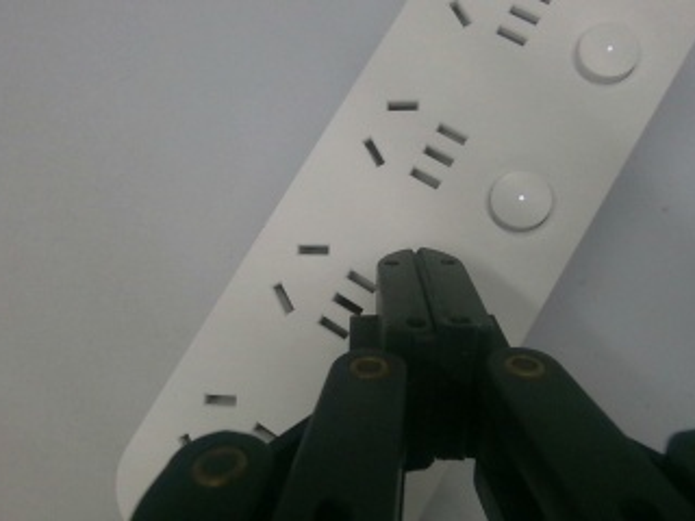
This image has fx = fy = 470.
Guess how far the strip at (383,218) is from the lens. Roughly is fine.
It's 11 cm away.
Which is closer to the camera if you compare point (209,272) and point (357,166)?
The closer one is point (357,166).
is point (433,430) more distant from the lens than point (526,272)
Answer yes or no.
no
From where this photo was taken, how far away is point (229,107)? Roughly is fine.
Roughly 16 cm from the viewpoint.
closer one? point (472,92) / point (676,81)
That would be point (472,92).
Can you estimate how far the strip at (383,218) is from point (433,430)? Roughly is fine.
Roughly 5 cm in a straight line.
